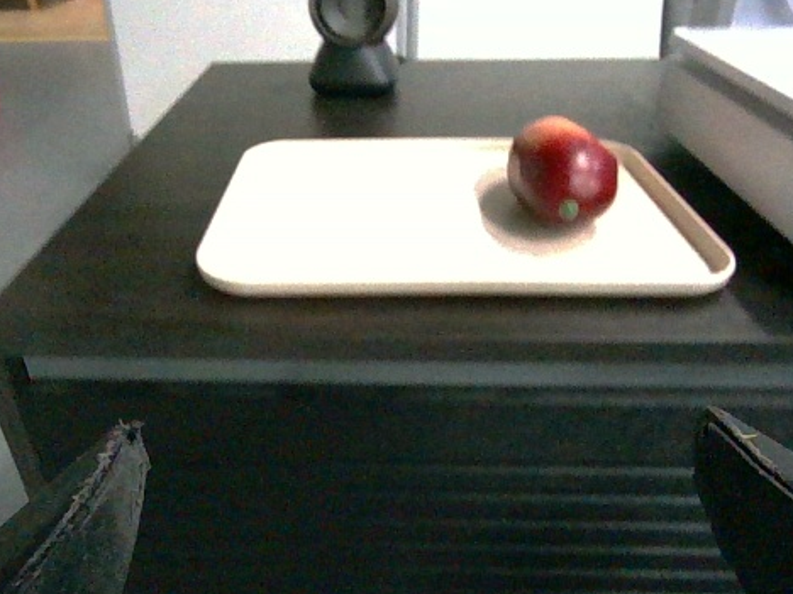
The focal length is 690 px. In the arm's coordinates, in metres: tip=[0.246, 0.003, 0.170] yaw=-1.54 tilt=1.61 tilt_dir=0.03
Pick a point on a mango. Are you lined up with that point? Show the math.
Mango: at (561, 171)
Spot straight below the gripper: below the picture
Error right in the picture: about 0.117 m
Error up in the picture: about 0.316 m
Picture right, in the arm's axes = (cos(yaw), sin(yaw)) = (cos(-1.54), sin(-1.54)) = (0.031, -1.000)
Picture up, in the arm's axes = (-sin(yaw), cos(yaw)) = (1.000, 0.031)
Move = error right * picture right + error up * picture up = 0.117 * (0.031, -1.000) + 0.316 * (1.000, 0.031) = (0.320, -0.107) m
New position = tip + move = (0.246, 0.003) + (0.320, -0.107) = (0.566, -0.104) m
Length of the move = sqrt(0.320^2 + (-0.107)^2) = 0.337 m
Lined up (within 0.02 m)? 0.337 >= 0.02, so no
